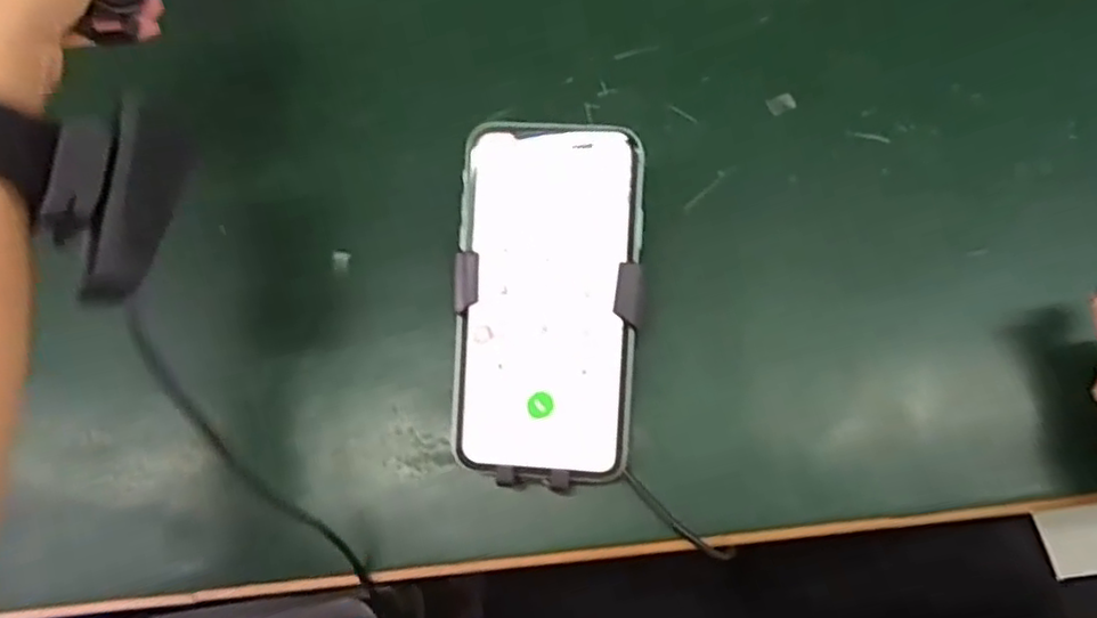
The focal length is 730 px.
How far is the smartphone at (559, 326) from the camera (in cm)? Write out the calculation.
Opposite edges: (550, 123), (539, 480)
Physical size across the view: about 15.3 cm
Apparent size = sqrt((550 - 539)^2 + (480 - 123)^2) = 357 px
Depth = focal length * physical size / apparent size = 730 * 15.3 / 357 = 31.3 cm
